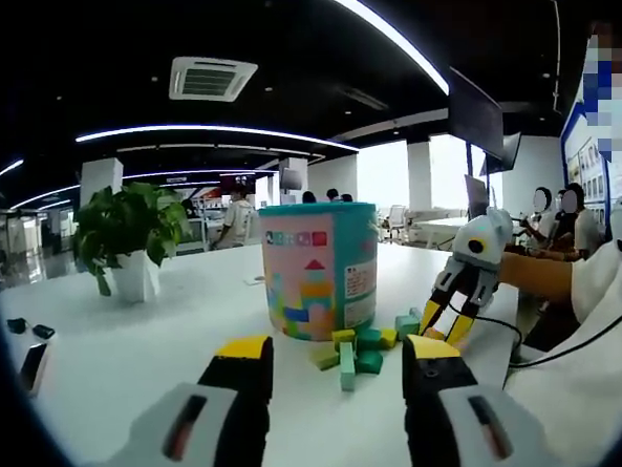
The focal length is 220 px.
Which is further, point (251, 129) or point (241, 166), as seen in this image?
point (241, 166)

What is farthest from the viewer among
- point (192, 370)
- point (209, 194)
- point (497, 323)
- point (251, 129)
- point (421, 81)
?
point (209, 194)

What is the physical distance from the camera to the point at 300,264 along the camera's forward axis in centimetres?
29.8

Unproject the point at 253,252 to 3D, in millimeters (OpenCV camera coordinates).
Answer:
(-270, 86, 1009)

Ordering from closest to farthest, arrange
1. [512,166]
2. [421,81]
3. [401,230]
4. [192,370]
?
[192,370] < [512,166] < [421,81] < [401,230]

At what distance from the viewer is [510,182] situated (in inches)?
117.54

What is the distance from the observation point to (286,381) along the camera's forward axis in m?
0.222

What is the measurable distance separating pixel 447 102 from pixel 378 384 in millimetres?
4514

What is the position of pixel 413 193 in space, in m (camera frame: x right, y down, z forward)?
(2.392, -0.961, 4.745)

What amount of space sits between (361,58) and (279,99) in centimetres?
164.5

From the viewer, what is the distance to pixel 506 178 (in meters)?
3.055

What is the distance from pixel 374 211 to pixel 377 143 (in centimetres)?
587.5

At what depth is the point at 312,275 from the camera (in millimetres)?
296

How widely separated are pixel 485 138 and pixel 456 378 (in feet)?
4.174

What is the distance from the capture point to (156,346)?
0.262 meters

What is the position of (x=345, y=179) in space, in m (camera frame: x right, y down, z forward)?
(0.971, -1.534, 6.150)

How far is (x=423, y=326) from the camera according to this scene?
0.240 m

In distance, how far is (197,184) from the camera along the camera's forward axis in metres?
6.190

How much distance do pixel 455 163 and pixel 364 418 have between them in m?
5.208

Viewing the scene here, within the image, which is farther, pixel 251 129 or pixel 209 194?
pixel 209 194

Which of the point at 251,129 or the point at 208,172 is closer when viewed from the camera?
the point at 251,129

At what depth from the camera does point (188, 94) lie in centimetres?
210.0

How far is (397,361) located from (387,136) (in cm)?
585.1
